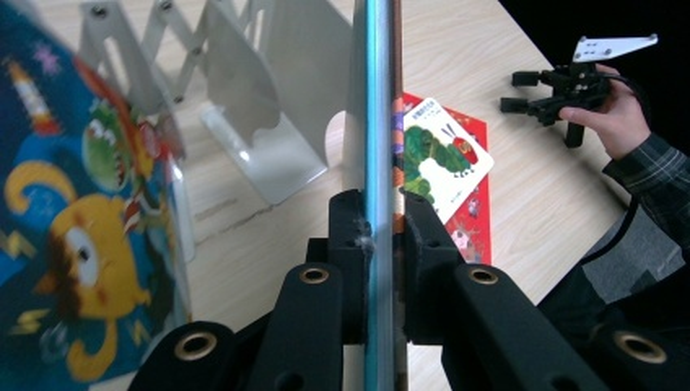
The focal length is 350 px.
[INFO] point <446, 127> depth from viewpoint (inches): 18.7
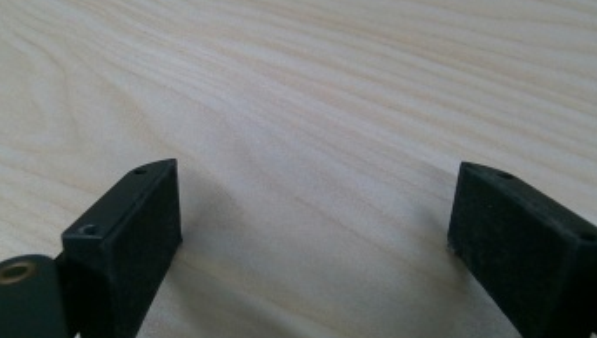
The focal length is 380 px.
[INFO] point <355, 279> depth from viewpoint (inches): 4.0
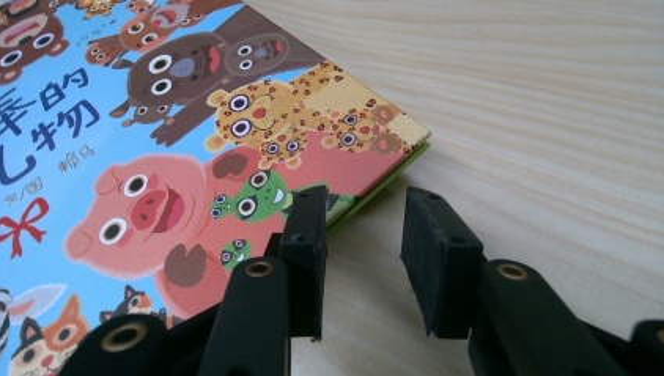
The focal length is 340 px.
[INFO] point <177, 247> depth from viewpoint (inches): 4.2
